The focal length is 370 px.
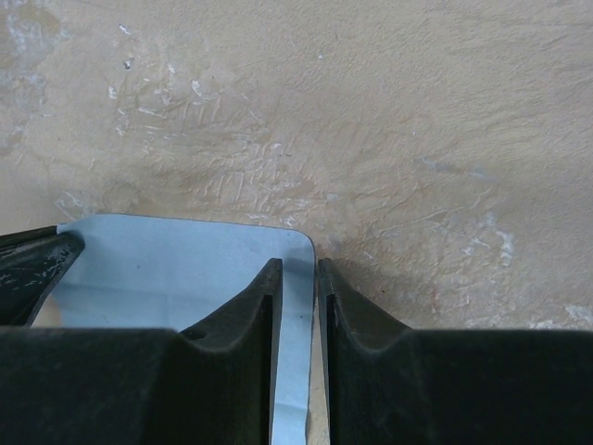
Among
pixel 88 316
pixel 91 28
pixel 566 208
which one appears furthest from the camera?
pixel 88 316

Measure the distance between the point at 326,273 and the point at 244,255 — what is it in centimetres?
4.9

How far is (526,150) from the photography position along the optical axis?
0.414ft

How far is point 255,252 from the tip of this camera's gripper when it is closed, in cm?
2.2

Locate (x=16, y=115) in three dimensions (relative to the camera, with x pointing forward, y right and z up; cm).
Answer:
(16.9, -13.5, 5.3)

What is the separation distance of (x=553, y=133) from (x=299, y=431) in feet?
0.545

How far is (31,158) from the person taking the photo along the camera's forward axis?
0.566ft

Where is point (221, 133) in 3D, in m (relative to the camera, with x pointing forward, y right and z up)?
(0.149, -0.033, 0.039)

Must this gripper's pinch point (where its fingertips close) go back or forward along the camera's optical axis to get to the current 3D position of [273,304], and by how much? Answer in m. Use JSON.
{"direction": "back", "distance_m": 0.045}

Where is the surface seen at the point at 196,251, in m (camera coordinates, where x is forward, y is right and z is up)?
(0.165, -0.048, -0.011)

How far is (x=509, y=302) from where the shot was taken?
14.0cm

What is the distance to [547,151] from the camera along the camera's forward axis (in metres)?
0.125

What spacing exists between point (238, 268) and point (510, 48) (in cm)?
13.2

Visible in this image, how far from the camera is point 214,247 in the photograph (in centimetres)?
16.2

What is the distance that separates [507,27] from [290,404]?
0.579ft

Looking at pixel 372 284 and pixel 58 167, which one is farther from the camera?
pixel 58 167

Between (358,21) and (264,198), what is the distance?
2.94 inches

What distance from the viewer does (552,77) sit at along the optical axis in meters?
0.119

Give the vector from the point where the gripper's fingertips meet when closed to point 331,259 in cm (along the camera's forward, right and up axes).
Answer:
(0.2, 1.3, 0.3)

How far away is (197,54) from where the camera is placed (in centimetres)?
14.4

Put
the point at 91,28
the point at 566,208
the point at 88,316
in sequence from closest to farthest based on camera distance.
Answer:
the point at 566,208, the point at 91,28, the point at 88,316

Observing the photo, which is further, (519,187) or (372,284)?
(372,284)

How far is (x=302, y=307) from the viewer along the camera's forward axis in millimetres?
159

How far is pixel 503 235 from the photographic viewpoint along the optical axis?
0.134 meters

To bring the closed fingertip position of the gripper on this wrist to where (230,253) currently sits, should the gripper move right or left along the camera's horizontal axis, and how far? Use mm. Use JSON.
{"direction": "left", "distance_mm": 31}

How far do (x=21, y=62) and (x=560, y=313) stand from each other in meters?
0.250

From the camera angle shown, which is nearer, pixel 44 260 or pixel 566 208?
pixel 566 208
